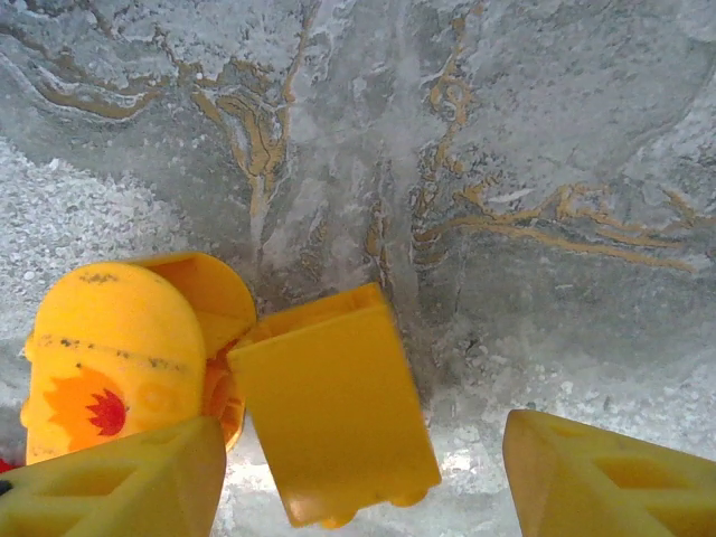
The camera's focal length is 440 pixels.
Prompt: From where this photo was taken, how far away is the yellow brick @ (x=330, y=403)?
A: 0.160 m
B: 0.045 m
C: 0.084 m
Response: C

Prompt: From the camera, how far is the spot at (x=652, y=88)?
A: 0.100 m
B: 0.055 m
C: 0.182 m
Response: A

Prompt: What distance separates the yellow brick @ (x=330, y=403) from the spot at (x=510, y=382)?
A: 0.194 m
B: 0.101 m
C: 0.372 m
D: 0.053 m
Response: D

Prompt: Estimate depth: the spot at (x=698, y=248).
A: 0.192 m
B: 0.056 m
C: 0.103 m
Response: C

Prompt: Report the depth value at the spot at (x=435, y=377).
A: 0.078 m
B: 0.115 m
C: 0.054 m
D: 0.037 m
Response: B

Prompt: Order the spot at (x=29, y=137) and the spot at (x=507, y=431) by distance to the camera: which is closest?
A: the spot at (x=29, y=137)
B: the spot at (x=507, y=431)
Response: B

